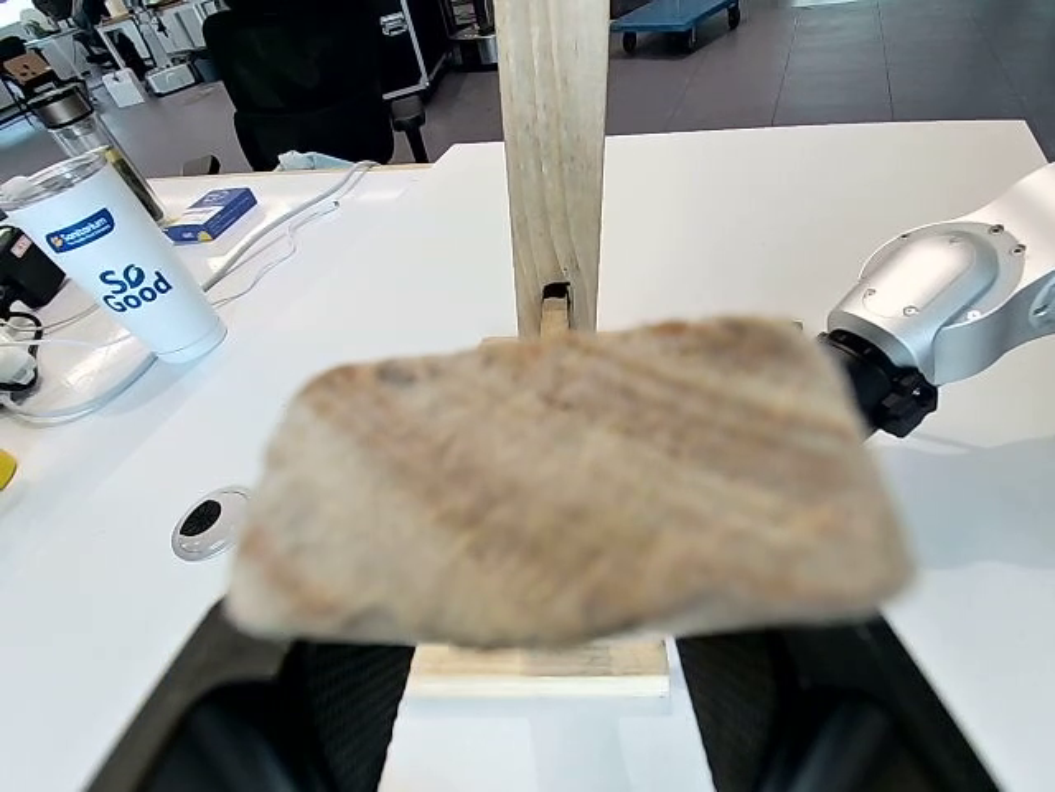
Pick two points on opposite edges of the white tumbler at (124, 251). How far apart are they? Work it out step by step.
Actual size ≈ 7.2 cm
Endpoints: (82, 287), (156, 226)
Size in pixels = √((156 − 82)² + (287 − 226)²) = 96 px
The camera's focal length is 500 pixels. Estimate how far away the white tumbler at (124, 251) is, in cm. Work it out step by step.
Depth = focal length × actual size / size in pixels = 500 × 7.2 / 96 = 37.5 cm
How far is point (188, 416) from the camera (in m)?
0.368
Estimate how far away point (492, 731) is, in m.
0.211
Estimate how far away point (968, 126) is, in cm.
51.3
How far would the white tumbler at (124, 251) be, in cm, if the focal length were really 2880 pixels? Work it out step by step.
Depth = focal length × actual size / size in pixels = 2880 × 7.2 / 96 = 216.0 cm
